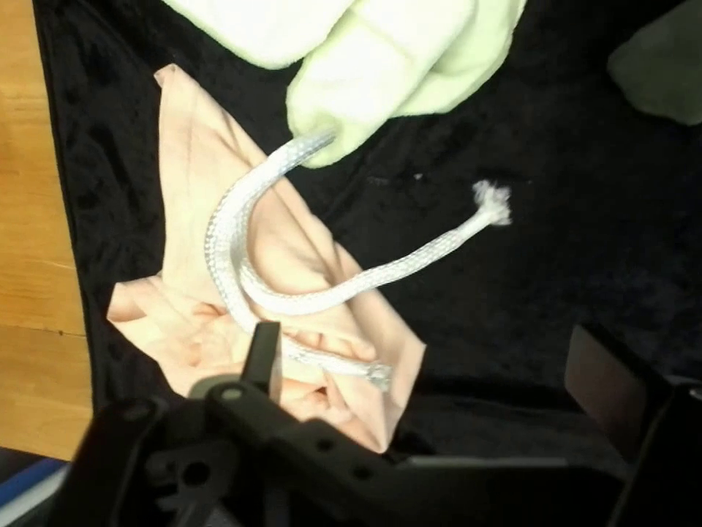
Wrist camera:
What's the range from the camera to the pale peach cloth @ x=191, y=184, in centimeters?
Roughly 39.3 centimeters from the viewpoint.

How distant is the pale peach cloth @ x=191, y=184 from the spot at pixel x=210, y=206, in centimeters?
2.1 centimeters

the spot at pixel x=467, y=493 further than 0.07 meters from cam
Yes

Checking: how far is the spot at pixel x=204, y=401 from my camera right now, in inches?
It's about 4.4 inches away.

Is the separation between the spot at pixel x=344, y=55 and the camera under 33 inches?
Yes

